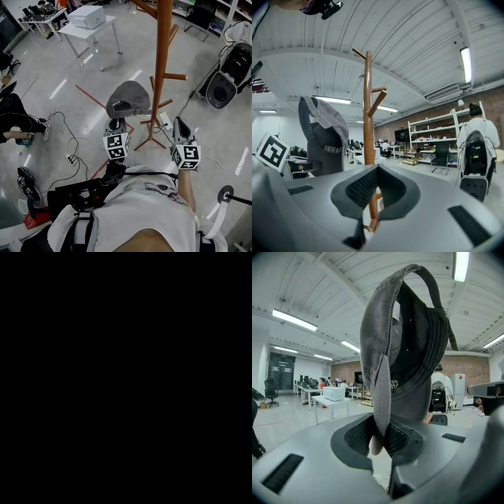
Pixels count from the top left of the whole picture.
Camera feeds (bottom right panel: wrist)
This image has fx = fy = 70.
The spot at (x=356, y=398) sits 432.7 centimeters from the camera.
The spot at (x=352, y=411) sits 253.2 centimeters from the camera.
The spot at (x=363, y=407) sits 295.9 centimeters from the camera.
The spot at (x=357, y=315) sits 153.6 centimeters from the camera.
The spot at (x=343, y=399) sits 148.6 centimeters from the camera.
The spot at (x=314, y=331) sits 173.2 centimeters from the camera.
